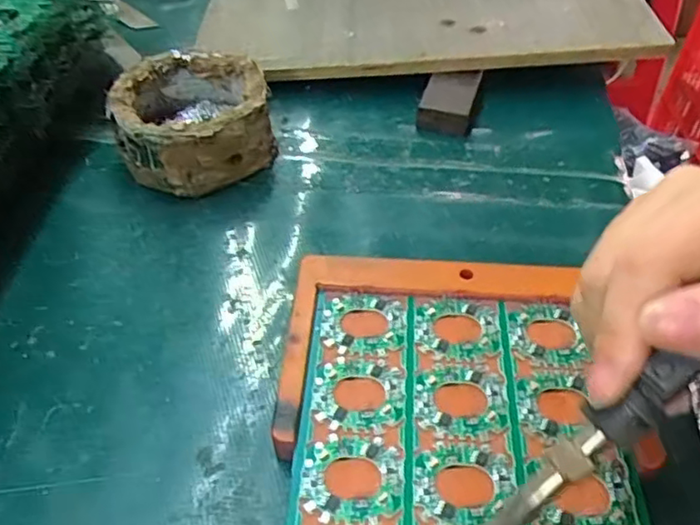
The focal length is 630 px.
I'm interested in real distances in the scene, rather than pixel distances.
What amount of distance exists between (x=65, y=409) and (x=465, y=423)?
0.517ft

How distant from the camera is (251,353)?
273 millimetres

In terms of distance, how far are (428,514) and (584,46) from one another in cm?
30.9

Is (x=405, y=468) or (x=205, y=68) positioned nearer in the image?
(x=405, y=468)

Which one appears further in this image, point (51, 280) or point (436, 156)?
point (436, 156)

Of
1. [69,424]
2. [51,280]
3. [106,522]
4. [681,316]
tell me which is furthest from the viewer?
[51,280]

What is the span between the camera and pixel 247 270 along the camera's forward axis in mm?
304

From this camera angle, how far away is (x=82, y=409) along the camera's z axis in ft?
0.833

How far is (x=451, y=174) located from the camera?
0.351 metres

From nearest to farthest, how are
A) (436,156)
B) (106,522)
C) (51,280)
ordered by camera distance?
1. (106,522)
2. (51,280)
3. (436,156)

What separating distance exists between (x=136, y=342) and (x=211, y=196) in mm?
94

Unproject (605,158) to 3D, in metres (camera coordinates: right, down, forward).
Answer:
(0.146, -0.060, 0.362)

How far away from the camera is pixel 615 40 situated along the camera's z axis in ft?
1.302

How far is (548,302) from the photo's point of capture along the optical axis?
0.275m

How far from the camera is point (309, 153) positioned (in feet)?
1.182

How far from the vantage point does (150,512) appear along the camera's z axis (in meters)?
0.227

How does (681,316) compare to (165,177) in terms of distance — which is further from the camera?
(165,177)

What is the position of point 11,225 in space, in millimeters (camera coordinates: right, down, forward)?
(-164, -18, 306)

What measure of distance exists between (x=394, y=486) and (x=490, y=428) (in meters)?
0.043

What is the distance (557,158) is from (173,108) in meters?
0.229

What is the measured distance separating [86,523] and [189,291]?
0.350ft

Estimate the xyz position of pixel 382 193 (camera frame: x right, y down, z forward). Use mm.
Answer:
(18, -37, 341)

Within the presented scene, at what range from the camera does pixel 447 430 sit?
23.7 cm
